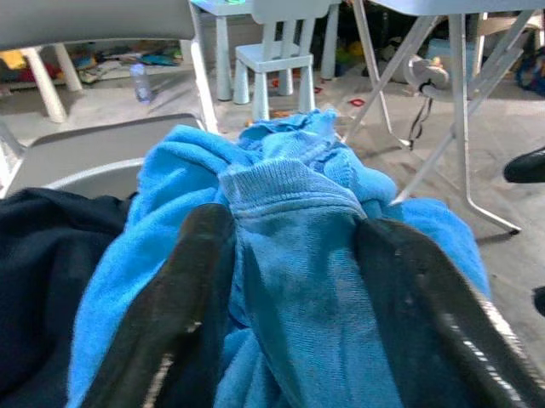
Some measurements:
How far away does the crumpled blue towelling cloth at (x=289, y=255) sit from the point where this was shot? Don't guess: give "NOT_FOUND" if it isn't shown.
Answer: about 9.7 centimetres
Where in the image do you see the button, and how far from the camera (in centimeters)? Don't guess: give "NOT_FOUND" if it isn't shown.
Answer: NOT_FOUND
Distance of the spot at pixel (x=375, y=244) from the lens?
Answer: about 8.8 centimetres
